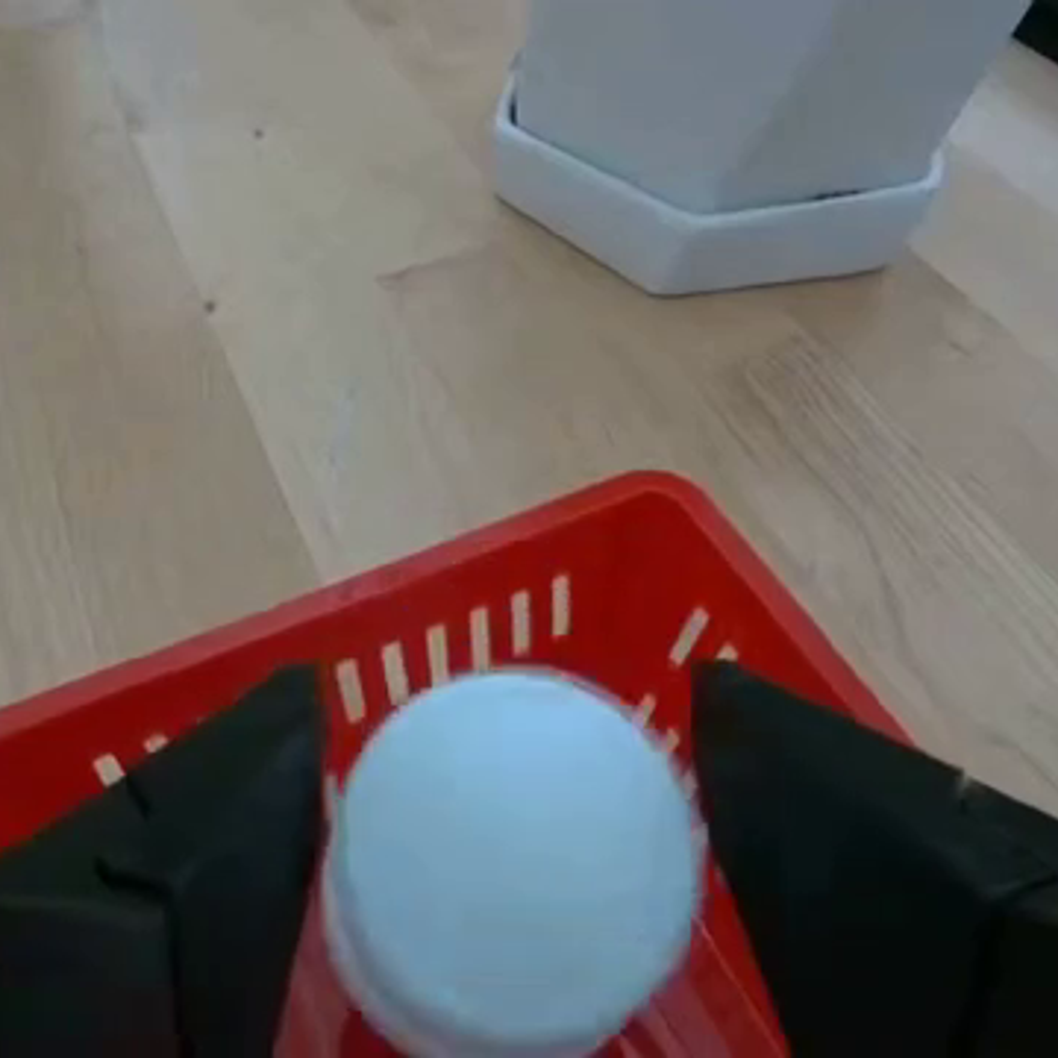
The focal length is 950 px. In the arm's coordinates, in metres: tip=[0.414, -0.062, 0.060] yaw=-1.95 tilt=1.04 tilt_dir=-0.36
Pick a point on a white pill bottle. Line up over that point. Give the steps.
White pill bottle: pixel (515, 853)
Where the gripper would land: (490, 890)
Gap right in the picture ≈ 0.000 m
Gap up in the picture ≈ -0.022 m (measured in the arm's xy plane; from this camera angle, the point appears above the landing spot)
Picture right, in the arm's axes = (cos(yaw), sin(yaw)) = (cos(-1.95), sin(-1.95)) = (-0.370, -0.929)
Picture up, in the arm's axes = (-sin(yaw), cos(yaw)) = (0.929, -0.370)
Move = gap right · picture right + gap up · picture up = 0.000 · (-0.370, -0.929) + (-0.022) · (0.929, -0.370) = (-0.020, 0.008) m
Goal = tip + move = (0.414, -0.062) + (-0.020, 0.008) = (0.394, -0.054) m
Length of the move = √((-0.020)² + 0.008²) = 0.022 m
Already lined up (within 0.02 m)? 0.022 ≥ 0.02, so no
